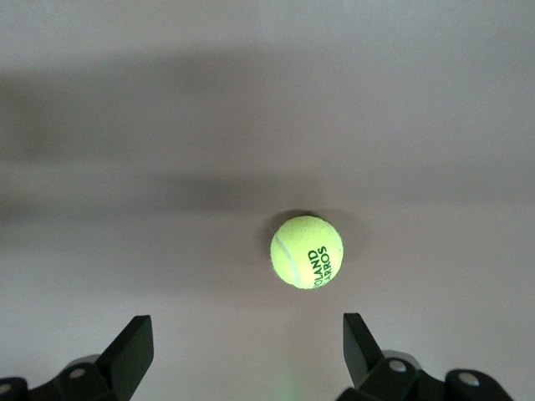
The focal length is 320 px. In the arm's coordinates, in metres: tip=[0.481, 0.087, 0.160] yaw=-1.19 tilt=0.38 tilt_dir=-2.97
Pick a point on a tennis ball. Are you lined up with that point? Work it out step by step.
Tennis ball: pixel (307, 246)
Where the gripper would land: (269, 184)
Offset right in the picture ~ 0.035 m
Offset up in the picture ~ -0.034 m
Picture right, in the arm's axes = (cos(yaw), sin(yaw)) = (cos(-1.19), sin(-1.19)) = (0.372, -0.928)
Picture up, in the arm's axes = (-sin(yaw), cos(yaw)) = (0.928, 0.372)
Move = offset right * picture right + offset up * picture up = 0.035 * (0.372, -0.928) + (-0.034) * (0.928, 0.372) = (-0.019, -0.045) m
Goal = tip + move = (0.481, 0.087) + (-0.019, -0.045) = (0.462, 0.042) m
Length of the move = sqrt((-0.019)**2 + (-0.045)**2) = 0.049 m
Lined up (within 0.02 m)? 0.049 >= 0.02, so no
